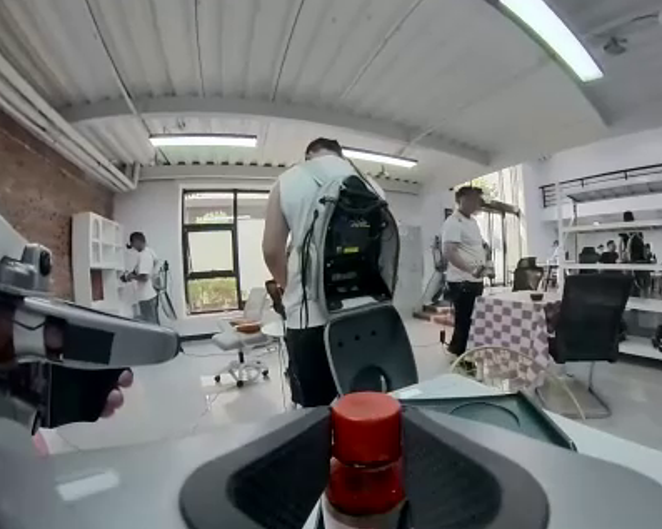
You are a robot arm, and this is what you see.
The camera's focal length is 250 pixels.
(1) Please report the distance between the lens and point (227, 286). I need it in cm.
Solution: Around 495cm.
(2) How much more distant from the viewpoint is point (225, 234) than point (594, 192)? I need it in cm.
Solution: It's 291cm farther away.
(3) Of point (270, 109) and point (214, 249), which has the smaller depth?
Solution: It looks like point (270, 109) is nearer.
(4) is point (195, 222) more distant from the lens than point (197, 82)
Solution: yes
